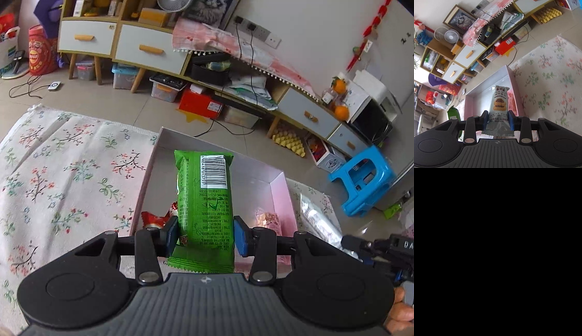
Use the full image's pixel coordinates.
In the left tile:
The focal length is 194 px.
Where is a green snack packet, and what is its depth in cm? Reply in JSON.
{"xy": [204, 206], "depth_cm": 13.6}
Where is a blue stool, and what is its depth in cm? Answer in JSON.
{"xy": [362, 181], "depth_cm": 116.0}
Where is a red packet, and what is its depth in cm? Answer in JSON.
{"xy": [155, 218], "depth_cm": 19.9}
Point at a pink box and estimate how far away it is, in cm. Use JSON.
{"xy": [280, 197], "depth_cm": 33.4}
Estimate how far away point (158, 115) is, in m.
0.882
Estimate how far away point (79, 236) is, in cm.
18.4
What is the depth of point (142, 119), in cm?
82.7
